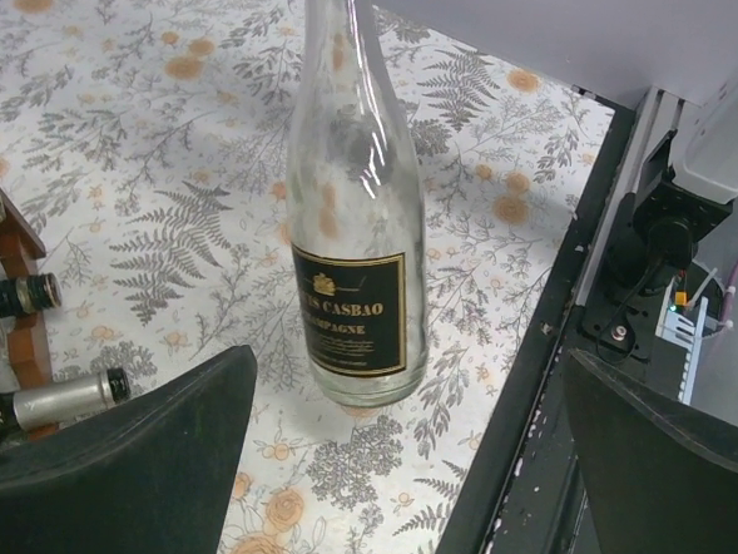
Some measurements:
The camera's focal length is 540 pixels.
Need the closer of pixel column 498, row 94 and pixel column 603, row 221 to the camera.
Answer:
pixel column 603, row 221
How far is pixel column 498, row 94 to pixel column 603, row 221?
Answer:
roughly 21.4 centimeters
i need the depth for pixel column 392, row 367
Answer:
roughly 34.5 centimeters
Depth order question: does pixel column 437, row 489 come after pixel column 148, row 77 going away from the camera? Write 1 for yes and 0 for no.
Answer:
0
